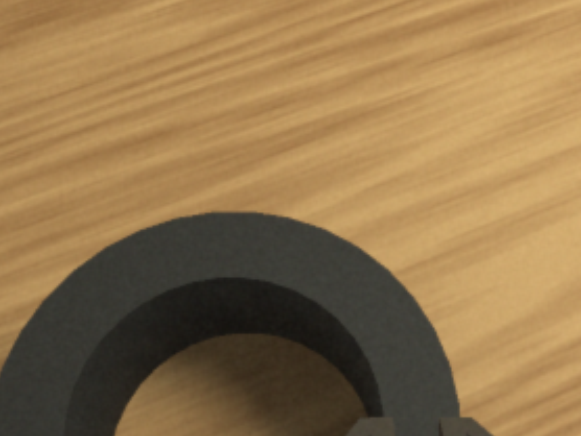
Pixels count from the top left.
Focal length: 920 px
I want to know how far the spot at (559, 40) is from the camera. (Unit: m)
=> 0.317
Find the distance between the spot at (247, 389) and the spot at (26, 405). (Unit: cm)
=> 7.0
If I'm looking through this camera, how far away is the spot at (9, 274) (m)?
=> 0.290
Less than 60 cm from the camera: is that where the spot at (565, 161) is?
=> yes
